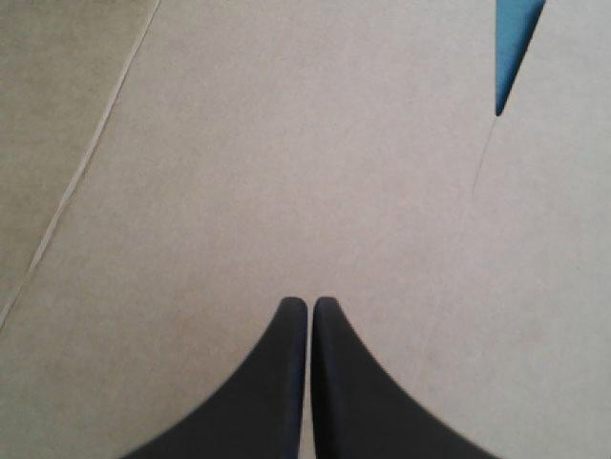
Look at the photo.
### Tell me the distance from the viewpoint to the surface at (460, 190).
9.5 inches

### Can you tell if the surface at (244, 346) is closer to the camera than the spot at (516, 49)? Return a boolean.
true

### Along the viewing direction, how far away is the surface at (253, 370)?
3.3 inches

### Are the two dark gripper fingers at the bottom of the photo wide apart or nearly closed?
nearly closed

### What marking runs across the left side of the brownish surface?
A thin, pale line runs diagonally across it.

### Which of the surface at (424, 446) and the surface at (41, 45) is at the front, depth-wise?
the surface at (424, 446)

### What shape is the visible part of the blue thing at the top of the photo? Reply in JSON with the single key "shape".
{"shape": "triangle"}

